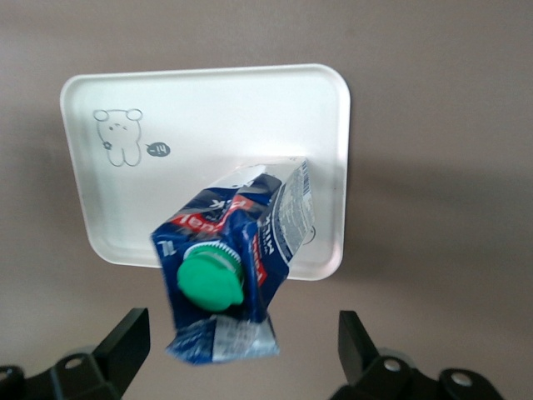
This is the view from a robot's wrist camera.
The green cap sideways from the fingers: how far, in mm? Positive means left.
Answer: +16
The tray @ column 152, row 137 within 100 mm of the fingers' ends? Reply YES or NO.
Answer: NO
Up or down from the gripper's aim in the wrist cam: how far to the green cap, in mm? Positive means down.
Answer: -29
